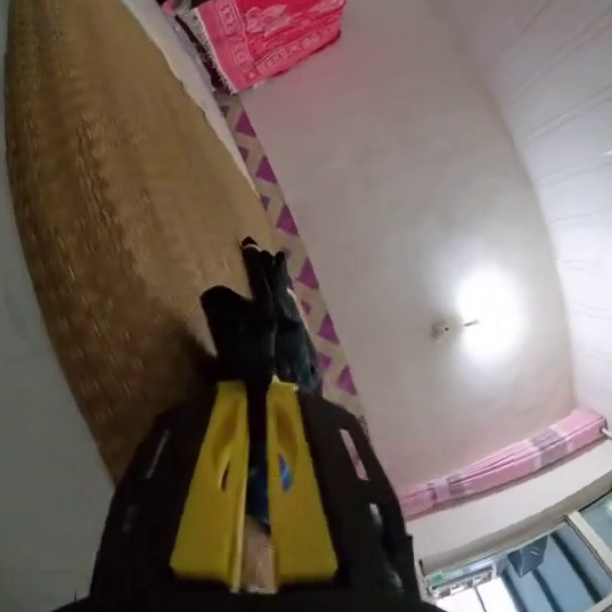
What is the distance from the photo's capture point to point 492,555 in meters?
1.744

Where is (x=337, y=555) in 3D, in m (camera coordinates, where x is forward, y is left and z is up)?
(0.055, -0.009, -0.052)

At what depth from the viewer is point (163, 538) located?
0.053 metres

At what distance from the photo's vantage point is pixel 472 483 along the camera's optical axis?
2203mm

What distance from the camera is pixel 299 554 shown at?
2.19 inches

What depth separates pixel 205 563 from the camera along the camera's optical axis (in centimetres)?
5.0

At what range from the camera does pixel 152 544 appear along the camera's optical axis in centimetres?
5.1

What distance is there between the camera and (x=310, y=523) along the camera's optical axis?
2.48 inches

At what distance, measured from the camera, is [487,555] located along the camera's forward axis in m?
1.751

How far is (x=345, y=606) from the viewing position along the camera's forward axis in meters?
0.040
